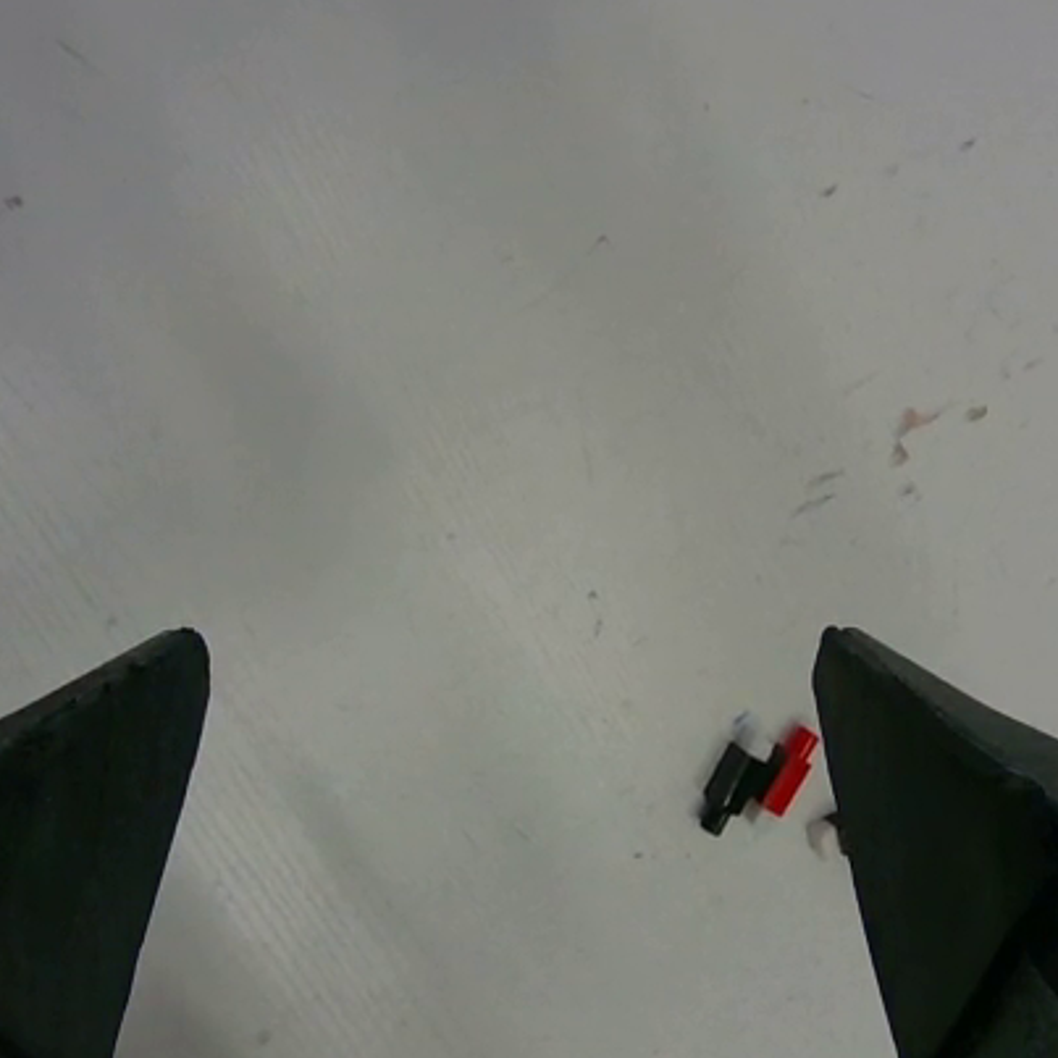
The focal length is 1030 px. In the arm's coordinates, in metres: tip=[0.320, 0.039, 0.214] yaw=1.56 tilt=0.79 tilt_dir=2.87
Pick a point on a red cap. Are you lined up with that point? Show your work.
Red cap: at (788, 760)
Spot straight below the gripper: (390, 508)
Gap right in the picture ~ 0.146 m
Gap up in the picture ~ -0.097 m
Picture right, in the arm's axes = (cos(yaw), sin(yaw)) = (cos(1.56), sin(1.56)) = (0.011, 1.000)
Picture up, in the arm's axes = (-sin(yaw), cos(yaw)) = (-1.000, 0.011)
Move = gap right * picture right + gap up * picture up = 0.146 * (0.011, 1.000) + (-0.097) * (-1.000, 0.011) = (0.099, 0.145) m
Goal = tip + move = (0.320, 0.039) + (0.099, 0.145) = (0.419, 0.184) m
Distance to move = sqrt(0.099**2 + 0.145**2) = 0.176 m
Lined up (within 0.02 m)? 0.176 >= 0.02, so no
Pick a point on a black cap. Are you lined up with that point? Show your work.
Black cap: at (723, 786)
Spot straight below the gripper: (390, 508)
Gap right in the picture ~ 0.121 m
Gap up in the picture ~ -0.106 m
Picture right, in the arm's axes = (cos(yaw), sin(yaw)) = (cos(1.56), sin(1.56)) = (0.011, 1.000)
Picture up, in the arm's axes = (-sin(yaw), cos(yaw)) = (-1.000, 0.011)
Move = gap right * picture right + gap up * picture up = 0.121 * (0.011, 1.000) + (-0.106) * (-1.000, 0.011) = (0.107, 0.120) m
Goal = tip + move = (0.320, 0.039) + (0.107, 0.120) = (0.427, 0.159) m
Distance to move = sqrt(0.107**2 + 0.120**2) = 0.161 m
Lined up (within 0.02 m)? 0.161 >= 0.02, so no
